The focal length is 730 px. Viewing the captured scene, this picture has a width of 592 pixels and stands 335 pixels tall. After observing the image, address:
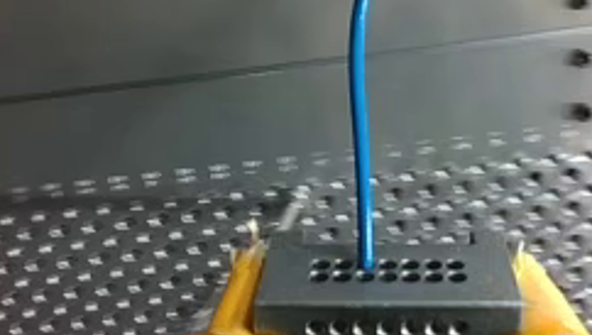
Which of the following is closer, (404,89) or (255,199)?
(404,89)

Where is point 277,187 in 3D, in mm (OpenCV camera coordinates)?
(-10, 11, 430)

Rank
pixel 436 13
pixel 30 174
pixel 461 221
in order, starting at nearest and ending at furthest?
pixel 436 13 → pixel 461 221 → pixel 30 174

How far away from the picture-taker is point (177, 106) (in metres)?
0.43

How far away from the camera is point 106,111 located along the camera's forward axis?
434 mm

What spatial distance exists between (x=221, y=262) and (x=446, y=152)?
0.493ft

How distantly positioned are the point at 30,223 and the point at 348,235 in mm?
189

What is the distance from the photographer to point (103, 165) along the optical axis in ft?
1.45

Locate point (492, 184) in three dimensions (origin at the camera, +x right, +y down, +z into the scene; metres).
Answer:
(0.112, 0.010, 0.409)

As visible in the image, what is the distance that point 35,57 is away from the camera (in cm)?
43.2

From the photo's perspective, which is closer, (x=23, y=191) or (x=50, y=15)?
(x=50, y=15)

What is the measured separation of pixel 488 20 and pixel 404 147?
0.08 meters

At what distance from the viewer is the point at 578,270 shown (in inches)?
16.35

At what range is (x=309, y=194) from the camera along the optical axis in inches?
16.82

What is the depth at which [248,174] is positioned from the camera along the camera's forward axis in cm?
43.0

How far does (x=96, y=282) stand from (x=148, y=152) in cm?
8.9

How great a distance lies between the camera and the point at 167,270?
1.487 ft

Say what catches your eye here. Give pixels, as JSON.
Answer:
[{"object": "grey connector", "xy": [390, 282]}, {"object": "blue cable", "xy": [358, 67]}]
